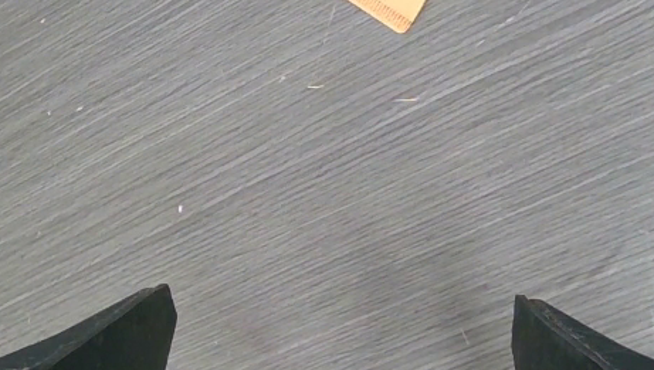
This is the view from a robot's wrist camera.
How far does the spot at 314,309 lie from the point of view of this shot? Round it.

approx. 30 centimetres

What is the distance between the camera and the spot at 528,163? Round it.

approx. 28 centimetres

Say whether the spot at 457,47 is located less than 13 centimetres from the camera that shot this. True or false?

false

How much distance separates the camera from the spot at 98,264? Round it.

approx. 34 centimetres

depth of the spot at 17,333
Round it.

approx. 35 centimetres

